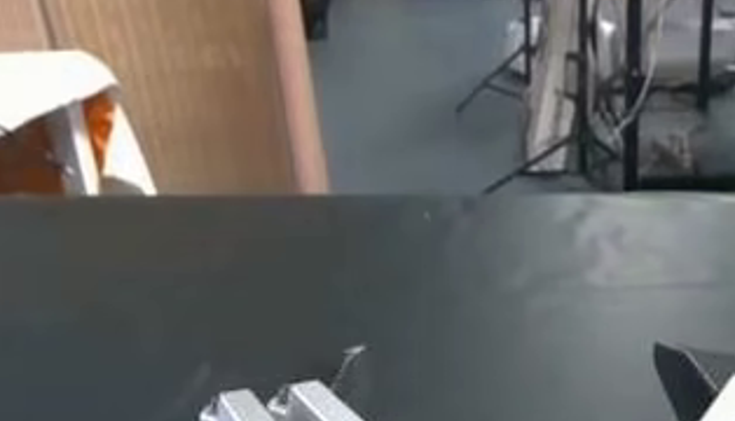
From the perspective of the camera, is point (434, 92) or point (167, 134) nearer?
point (167, 134)

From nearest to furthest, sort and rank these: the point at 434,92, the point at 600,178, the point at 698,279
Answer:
the point at 698,279
the point at 600,178
the point at 434,92

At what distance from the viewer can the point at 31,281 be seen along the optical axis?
0.562m

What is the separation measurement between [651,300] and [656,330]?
33 mm

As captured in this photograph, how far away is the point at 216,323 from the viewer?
484mm

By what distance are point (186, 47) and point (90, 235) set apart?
1.457 m

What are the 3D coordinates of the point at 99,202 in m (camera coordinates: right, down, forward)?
(-0.220, -0.008, 0.681)

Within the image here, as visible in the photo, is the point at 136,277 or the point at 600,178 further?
the point at 600,178

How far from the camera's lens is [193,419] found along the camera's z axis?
0.403 metres

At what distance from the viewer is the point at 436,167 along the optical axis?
2892mm

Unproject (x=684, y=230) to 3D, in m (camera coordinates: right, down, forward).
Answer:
(0.223, 0.014, 0.515)

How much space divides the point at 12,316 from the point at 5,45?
1.721m

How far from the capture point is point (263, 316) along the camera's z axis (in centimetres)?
48.5

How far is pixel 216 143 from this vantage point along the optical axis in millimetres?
2116

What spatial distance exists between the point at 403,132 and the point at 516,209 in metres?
2.736

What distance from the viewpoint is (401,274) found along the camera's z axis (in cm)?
50.8

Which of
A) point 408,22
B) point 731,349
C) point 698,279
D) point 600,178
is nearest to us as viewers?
point 731,349

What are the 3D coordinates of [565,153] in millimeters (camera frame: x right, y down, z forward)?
(689, -198, 2597)

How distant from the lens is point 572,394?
379 millimetres

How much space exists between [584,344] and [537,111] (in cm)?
236.6

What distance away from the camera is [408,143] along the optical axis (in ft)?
10.285

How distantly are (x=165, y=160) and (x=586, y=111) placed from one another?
1194 mm

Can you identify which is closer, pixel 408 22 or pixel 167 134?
pixel 167 134
